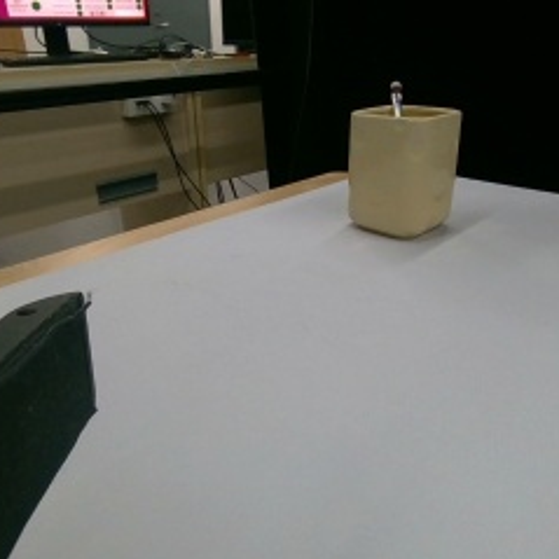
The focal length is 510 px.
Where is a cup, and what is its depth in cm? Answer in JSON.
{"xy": [403, 146], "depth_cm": 43.4}
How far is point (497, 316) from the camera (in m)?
0.342
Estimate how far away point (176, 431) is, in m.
0.250
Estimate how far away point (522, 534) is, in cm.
19.2
